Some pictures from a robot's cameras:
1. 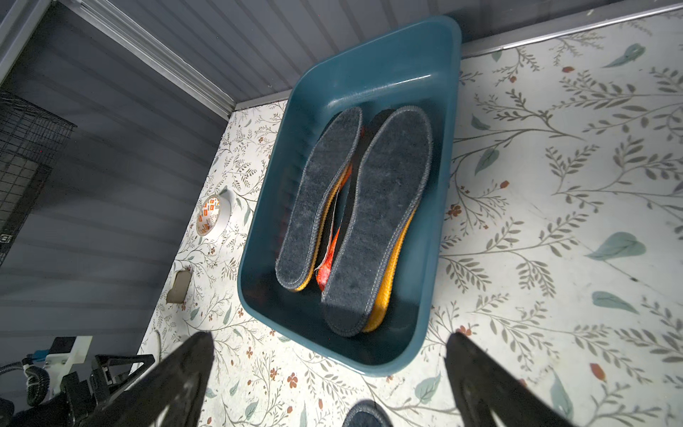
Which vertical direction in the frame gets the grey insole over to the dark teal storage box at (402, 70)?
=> up
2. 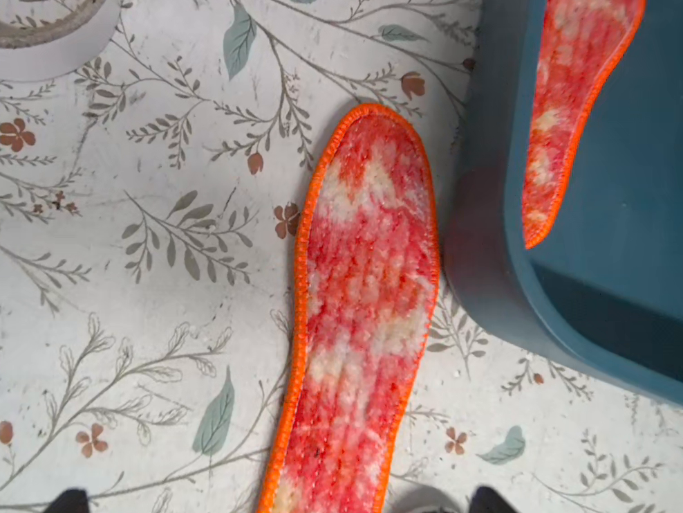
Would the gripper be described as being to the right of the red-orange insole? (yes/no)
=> no
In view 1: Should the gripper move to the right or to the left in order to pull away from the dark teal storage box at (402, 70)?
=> left
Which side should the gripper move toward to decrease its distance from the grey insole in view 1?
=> right
